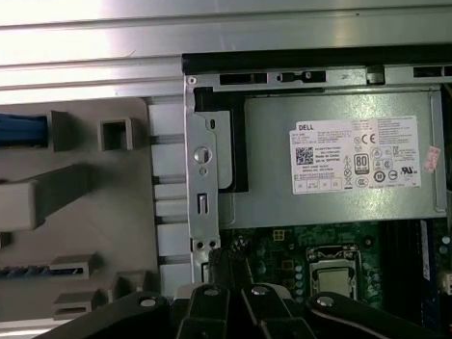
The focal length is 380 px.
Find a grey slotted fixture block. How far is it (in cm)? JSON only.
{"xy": [71, 193], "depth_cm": 32.7}
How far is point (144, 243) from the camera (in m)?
0.371
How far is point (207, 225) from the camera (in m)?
0.209
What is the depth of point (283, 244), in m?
0.360
